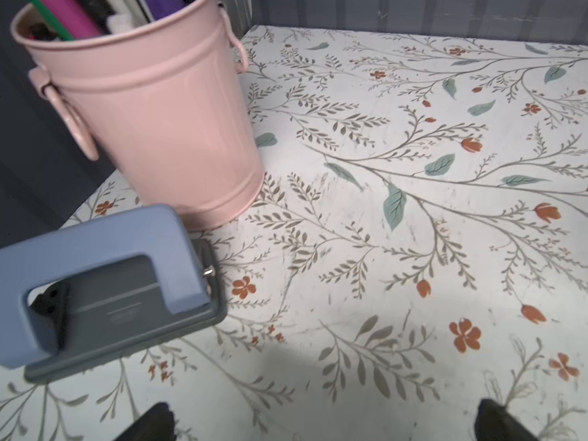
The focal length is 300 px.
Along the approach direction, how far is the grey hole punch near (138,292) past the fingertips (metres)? approximately 0.08 metres
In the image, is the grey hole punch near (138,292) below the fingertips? no
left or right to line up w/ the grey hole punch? left
